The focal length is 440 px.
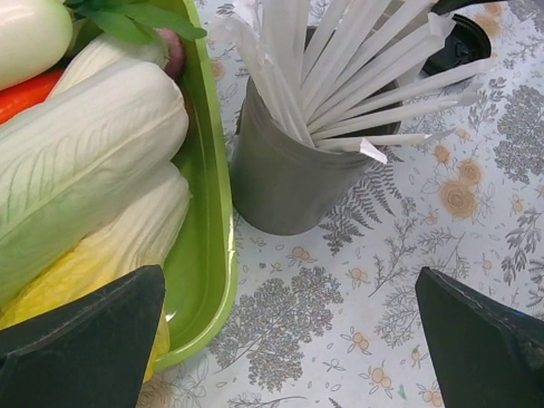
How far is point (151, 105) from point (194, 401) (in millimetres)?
230

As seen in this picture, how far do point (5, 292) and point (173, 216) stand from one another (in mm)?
122

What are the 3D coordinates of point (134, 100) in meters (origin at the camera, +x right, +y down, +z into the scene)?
(-0.083, -0.062, 0.271)

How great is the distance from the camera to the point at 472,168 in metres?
0.491

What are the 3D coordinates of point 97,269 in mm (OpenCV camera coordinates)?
(-106, 40, 269)

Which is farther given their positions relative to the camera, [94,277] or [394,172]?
[394,172]

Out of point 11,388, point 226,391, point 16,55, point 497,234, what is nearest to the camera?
point 11,388

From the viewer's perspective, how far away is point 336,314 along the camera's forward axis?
394 mm

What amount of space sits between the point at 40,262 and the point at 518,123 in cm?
53.9

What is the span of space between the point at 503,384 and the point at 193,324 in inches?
10.77

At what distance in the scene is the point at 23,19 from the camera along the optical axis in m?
0.293

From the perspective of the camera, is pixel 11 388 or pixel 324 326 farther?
pixel 324 326

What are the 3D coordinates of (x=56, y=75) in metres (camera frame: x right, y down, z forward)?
(-0.156, -0.093, 0.327)

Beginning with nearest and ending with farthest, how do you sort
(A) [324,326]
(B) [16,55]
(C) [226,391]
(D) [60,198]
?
(D) [60,198]
(B) [16,55]
(C) [226,391]
(A) [324,326]

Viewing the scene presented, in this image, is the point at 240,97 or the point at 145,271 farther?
the point at 240,97

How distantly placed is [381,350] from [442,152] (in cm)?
23.7

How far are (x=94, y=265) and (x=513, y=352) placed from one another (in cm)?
24.4

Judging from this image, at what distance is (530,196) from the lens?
493mm

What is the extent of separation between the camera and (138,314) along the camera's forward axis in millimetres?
128

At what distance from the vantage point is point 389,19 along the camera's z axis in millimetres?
298

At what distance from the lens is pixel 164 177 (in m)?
0.330

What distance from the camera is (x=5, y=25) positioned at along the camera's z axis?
0.286 m

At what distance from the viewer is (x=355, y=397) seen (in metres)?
0.369
